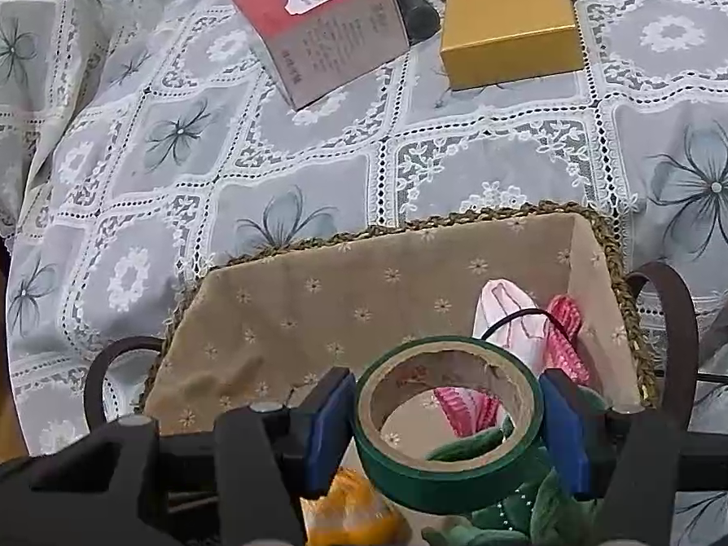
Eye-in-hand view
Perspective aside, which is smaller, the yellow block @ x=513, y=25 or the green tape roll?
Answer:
the green tape roll
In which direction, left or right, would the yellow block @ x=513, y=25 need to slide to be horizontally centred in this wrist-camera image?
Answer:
left
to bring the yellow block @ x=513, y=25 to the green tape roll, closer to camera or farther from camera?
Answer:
closer
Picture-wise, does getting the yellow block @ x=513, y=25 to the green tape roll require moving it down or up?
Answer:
down
